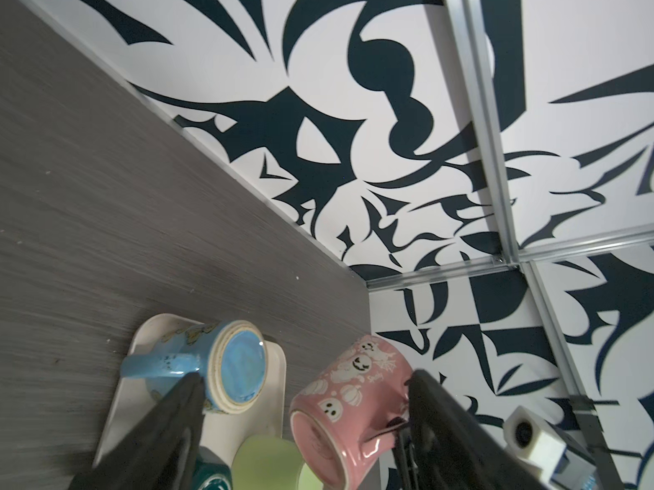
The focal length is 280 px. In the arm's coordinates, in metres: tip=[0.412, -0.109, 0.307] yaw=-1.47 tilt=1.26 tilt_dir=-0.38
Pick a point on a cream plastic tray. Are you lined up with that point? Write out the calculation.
Cream plastic tray: at (227, 429)
Spot straight below the gripper: (17, 405)
Gap right in the picture ≈ 0.237 m
Gap up in the picture ≈ -0.027 m
Picture right, in the arm's axes = (cos(yaw), sin(yaw)) = (cos(-1.47), sin(-1.47)) = (0.101, -0.995)
Picture up, in the arm's axes = (-sin(yaw), cos(yaw)) = (0.995, 0.101)
Move = gap right × picture right + gap up × picture up = 0.237 × (0.101, -0.995) + (-0.027) × (0.995, 0.101) = (-0.003, -0.239) m
New position = tip + move = (0.412, -0.109) + (-0.003, -0.239) = (0.409, -0.348) m
Distance to move = √((-0.003)² + (-0.239)²) = 0.239 m
Lined up (within 0.02 m)? 0.239 ≥ 0.02, so no
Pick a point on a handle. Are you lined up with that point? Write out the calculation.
Handle: at (141, 365)
Spot straight below the gripper: (17, 405)
Gap right in the picture ≈ 0.058 m
Gap up in the picture ≈ 0.028 m
Picture right, in the arm's axes = (cos(yaw), sin(yaw)) = (cos(-1.47), sin(-1.47)) = (0.101, -0.995)
Picture up, in the arm's axes = (-sin(yaw), cos(yaw)) = (0.995, 0.101)
Move = gap right × picture right + gap up × picture up = 0.058 × (0.101, -0.995) + 0.028 × (0.995, 0.101) = (0.034, -0.055) m
New position = tip + move = (0.412, -0.109) + (0.034, -0.055) = (0.446, -0.164) m
Distance to move = √(0.034² + (-0.055)²) = 0.065 m
Lined up (within 0.02 m)? 0.065 ≥ 0.02, so no
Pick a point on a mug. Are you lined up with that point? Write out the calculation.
Mug: at (345, 409)
Spot straight below the gripper: (17, 405)
Gap right in the picture ≈ 0.171 m
Gap up in the picture ≈ -0.005 m
Picture right, in the arm's axes = (cos(yaw), sin(yaw)) = (cos(-1.47), sin(-1.47)) = (0.101, -0.995)
Picture up, in the arm's axes = (-sin(yaw), cos(yaw)) = (0.995, 0.101)
Move = gap right × picture right + gap up × picture up = 0.171 × (0.101, -0.995) + (-0.005) × (0.995, 0.101) = (0.012, -0.171) m
New position = tip + move = (0.412, -0.109) + (0.012, -0.171) = (0.424, -0.280) m
Distance to move = √(0.012² + (-0.171)²) = 0.171 m
Lined up (within 0.02 m)? 0.171 ≥ 0.02, so no
